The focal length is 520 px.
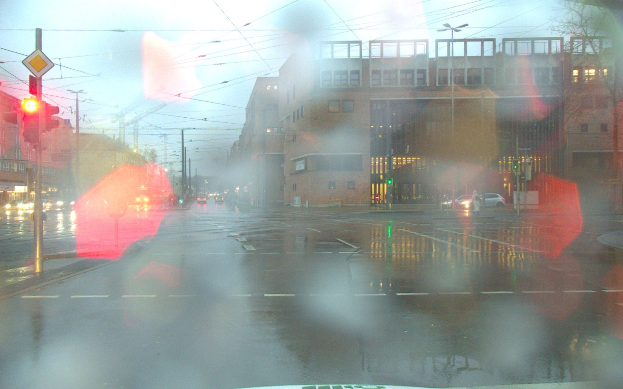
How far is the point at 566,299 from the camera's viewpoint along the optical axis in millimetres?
7708

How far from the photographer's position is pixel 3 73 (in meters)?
9.99

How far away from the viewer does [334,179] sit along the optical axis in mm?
66810

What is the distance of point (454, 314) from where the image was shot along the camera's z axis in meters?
41.4

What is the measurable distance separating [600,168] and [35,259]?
2653 inches

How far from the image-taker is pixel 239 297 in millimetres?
7762

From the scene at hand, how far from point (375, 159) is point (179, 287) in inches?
2341

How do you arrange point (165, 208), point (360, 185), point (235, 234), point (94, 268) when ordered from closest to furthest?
point (94, 268), point (235, 234), point (165, 208), point (360, 185)

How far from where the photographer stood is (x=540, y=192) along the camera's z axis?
4385cm

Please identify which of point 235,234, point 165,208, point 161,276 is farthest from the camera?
point 165,208

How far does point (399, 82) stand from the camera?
66570 millimetres

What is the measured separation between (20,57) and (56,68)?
2.06ft

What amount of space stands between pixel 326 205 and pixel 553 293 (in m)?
58.5

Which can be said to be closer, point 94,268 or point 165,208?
point 94,268

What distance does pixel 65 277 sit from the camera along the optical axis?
30.8 feet

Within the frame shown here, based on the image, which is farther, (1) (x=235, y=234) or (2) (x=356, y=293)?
(1) (x=235, y=234)

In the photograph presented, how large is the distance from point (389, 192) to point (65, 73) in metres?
50.0

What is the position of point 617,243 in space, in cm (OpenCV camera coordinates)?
(992, 165, 1725)

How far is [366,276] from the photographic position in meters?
9.90

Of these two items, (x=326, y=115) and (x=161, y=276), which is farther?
(x=326, y=115)

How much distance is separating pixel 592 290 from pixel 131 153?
9.05 metres

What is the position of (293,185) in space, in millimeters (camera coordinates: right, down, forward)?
(-3430, -804, 76821)

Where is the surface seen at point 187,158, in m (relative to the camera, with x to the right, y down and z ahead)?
(-13.99, -3.44, 56.68)
